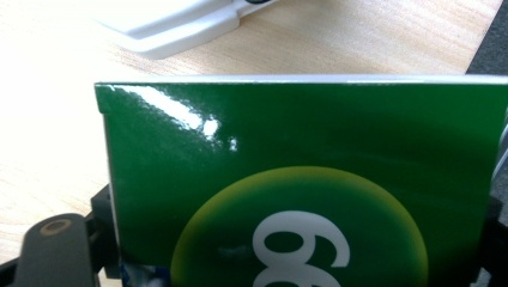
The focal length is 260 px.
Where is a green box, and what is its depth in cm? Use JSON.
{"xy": [301, 181], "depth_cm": 4.6}
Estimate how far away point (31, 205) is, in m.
0.14
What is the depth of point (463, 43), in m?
0.12
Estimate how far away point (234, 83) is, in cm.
4.3
